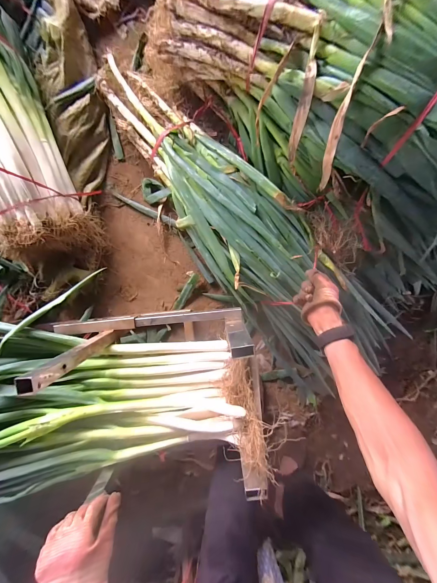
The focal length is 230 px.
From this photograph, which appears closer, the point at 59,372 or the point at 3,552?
the point at 59,372

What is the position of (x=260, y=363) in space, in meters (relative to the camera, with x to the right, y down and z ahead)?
(0.136, 0.234, 0.743)

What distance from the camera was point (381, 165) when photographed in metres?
0.45

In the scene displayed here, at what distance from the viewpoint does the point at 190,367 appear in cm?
56.1

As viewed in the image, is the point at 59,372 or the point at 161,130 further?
the point at 161,130

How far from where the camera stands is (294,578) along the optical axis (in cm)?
72.9

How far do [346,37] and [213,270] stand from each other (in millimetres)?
502

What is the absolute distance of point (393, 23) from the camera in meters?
0.36

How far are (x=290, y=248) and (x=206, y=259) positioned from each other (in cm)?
22.4

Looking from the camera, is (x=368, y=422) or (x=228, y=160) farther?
(x=228, y=160)

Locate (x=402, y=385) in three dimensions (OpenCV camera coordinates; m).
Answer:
(0.571, 0.293, 0.712)

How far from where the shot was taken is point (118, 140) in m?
0.66

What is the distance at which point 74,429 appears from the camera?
48.2 cm

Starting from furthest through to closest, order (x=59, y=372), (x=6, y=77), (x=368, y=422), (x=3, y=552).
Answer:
(x=3, y=552)
(x=6, y=77)
(x=59, y=372)
(x=368, y=422)

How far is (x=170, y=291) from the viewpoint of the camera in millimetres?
724

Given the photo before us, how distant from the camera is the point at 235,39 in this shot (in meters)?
0.43

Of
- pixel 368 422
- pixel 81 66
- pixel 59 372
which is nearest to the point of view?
pixel 368 422

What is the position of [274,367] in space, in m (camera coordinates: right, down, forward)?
(0.178, 0.241, 0.732)

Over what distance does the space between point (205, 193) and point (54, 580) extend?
71.5 centimetres

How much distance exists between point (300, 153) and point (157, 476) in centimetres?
107.9

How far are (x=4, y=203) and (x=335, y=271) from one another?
792mm

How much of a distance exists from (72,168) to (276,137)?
56.1cm

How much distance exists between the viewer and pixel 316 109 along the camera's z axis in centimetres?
44.6
